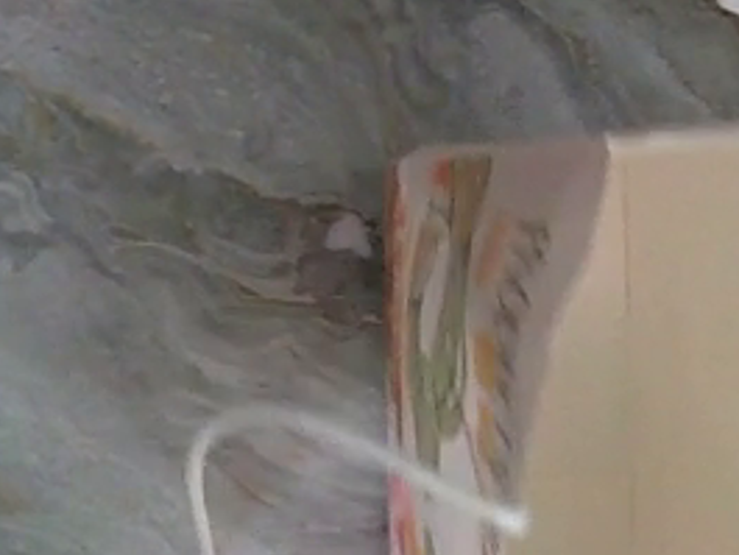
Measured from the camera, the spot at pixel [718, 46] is 57 centimetres away.
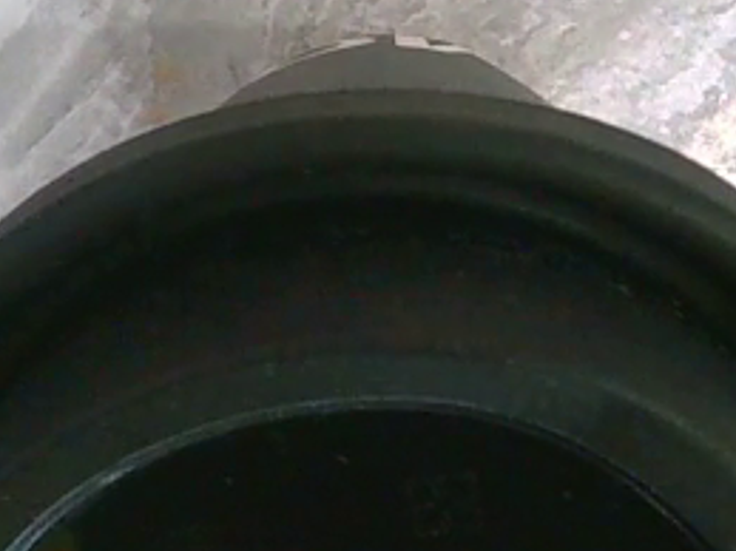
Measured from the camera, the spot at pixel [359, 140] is 7 centimetres away.
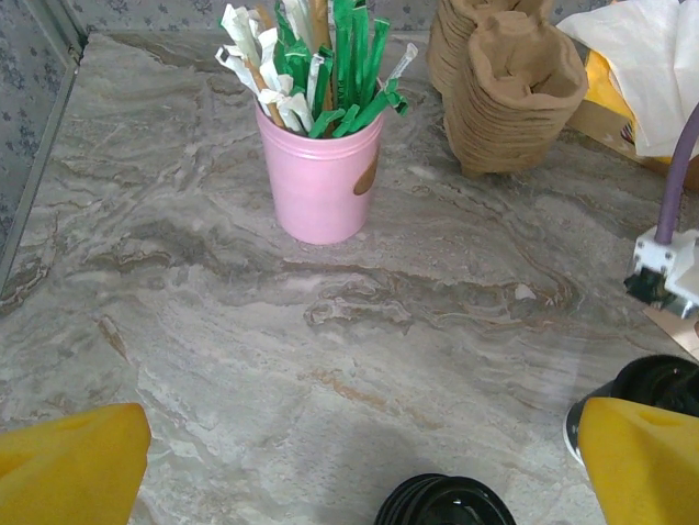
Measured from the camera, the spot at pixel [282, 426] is 38 centimetres away.
